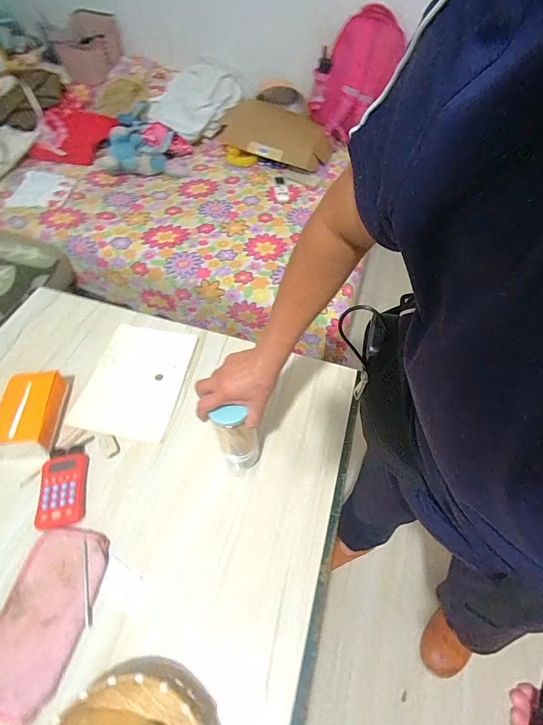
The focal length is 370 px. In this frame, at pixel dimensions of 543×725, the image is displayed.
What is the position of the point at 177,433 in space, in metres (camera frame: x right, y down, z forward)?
(-0.176, 0.131, 0.738)

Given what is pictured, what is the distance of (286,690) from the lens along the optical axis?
55.6 centimetres

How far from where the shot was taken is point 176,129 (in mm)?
1545

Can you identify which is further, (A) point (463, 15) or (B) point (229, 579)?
(B) point (229, 579)

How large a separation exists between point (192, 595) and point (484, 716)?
93.0cm

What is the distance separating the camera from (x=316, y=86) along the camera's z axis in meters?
1.431

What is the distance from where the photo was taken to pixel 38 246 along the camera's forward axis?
129.5cm

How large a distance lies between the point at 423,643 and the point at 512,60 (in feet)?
4.235

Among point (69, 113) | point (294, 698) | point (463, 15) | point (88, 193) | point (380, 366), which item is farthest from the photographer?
point (69, 113)

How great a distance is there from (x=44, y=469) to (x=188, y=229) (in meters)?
0.916

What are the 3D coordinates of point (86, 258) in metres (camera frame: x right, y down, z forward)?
(-0.634, -0.368, 1.311)

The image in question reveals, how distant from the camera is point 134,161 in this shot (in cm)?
145.0

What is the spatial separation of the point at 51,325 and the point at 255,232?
2.381 feet

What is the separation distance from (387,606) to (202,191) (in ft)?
5.049

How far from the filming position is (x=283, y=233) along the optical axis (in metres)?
1.309

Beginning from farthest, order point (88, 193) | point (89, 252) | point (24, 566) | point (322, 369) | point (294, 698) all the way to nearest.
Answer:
point (88, 193)
point (89, 252)
point (322, 369)
point (24, 566)
point (294, 698)

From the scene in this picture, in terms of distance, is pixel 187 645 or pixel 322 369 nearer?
pixel 187 645

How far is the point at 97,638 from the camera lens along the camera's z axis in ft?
1.892

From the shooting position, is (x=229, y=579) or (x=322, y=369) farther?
(x=322, y=369)

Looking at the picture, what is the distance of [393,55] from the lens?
53.94 inches

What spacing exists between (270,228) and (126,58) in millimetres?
1216

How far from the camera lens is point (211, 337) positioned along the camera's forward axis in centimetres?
87.3

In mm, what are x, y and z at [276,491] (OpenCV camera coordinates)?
(13, 233, 705)
